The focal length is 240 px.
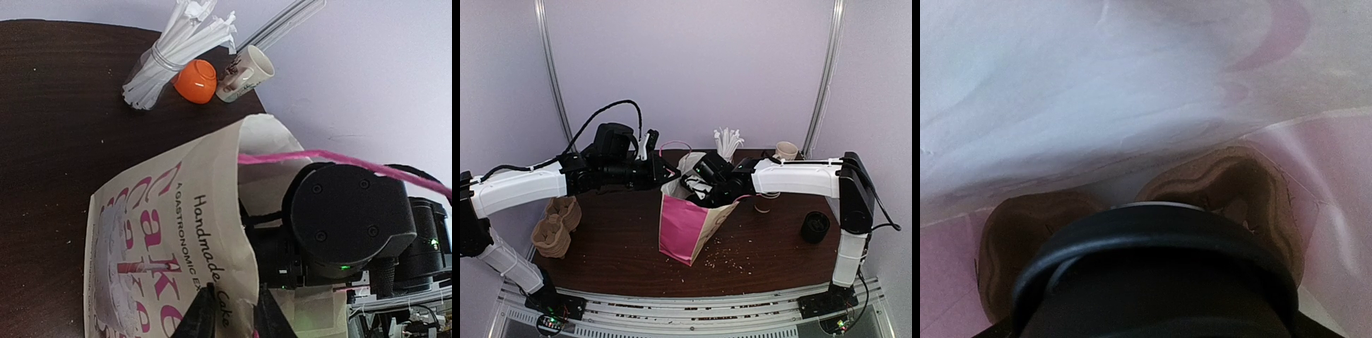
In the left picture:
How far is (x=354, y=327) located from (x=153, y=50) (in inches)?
39.24

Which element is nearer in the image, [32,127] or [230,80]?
[32,127]

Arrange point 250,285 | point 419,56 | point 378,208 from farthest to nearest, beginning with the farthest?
point 419,56, point 378,208, point 250,285

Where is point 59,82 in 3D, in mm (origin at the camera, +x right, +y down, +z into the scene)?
(-282, -153, 295)

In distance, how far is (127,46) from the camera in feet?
1.370

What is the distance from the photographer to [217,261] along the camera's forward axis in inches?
3.49

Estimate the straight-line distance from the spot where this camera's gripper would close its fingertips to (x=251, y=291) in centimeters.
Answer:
1.9

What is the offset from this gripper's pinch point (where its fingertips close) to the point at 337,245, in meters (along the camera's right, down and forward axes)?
(0.051, -0.018, 0.013)

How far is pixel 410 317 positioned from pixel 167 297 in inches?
57.31

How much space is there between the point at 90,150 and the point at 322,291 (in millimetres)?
348

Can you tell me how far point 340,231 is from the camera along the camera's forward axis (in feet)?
0.359

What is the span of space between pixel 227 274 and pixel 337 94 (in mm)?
681

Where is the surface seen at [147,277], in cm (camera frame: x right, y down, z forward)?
(-4.9, 5.8, 12.0)

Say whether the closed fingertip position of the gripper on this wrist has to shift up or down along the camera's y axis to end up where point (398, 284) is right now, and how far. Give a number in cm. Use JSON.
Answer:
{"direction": "down", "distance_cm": 3.1}

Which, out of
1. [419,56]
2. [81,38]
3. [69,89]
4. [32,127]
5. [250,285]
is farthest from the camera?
[419,56]

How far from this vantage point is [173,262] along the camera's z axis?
10.7 centimetres

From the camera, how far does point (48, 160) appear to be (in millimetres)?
257

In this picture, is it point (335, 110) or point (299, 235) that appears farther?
point (335, 110)

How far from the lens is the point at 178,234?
0.106m

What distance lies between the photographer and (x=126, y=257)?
141 mm

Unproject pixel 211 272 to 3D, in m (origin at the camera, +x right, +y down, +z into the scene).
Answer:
(-0.009, 0.039, 0.091)

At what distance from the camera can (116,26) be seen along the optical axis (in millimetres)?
413

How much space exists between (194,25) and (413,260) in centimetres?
32.0

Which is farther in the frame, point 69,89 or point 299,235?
point 69,89

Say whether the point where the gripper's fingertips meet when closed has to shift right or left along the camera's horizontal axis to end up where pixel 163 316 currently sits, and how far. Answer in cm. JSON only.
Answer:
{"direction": "left", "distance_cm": 3.7}

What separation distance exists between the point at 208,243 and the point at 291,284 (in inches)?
4.86

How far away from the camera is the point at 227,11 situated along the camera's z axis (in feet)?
1.795
